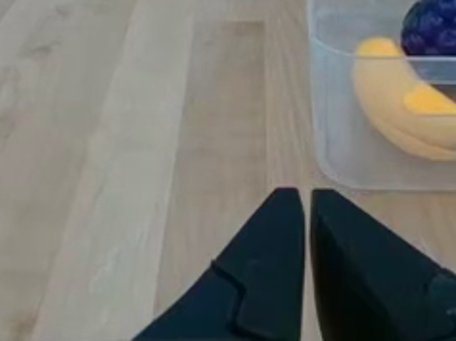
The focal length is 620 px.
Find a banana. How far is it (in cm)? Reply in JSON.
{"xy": [410, 110], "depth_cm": 26.4}
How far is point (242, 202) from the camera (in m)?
0.298
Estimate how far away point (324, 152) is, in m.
0.295
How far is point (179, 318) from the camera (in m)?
0.063
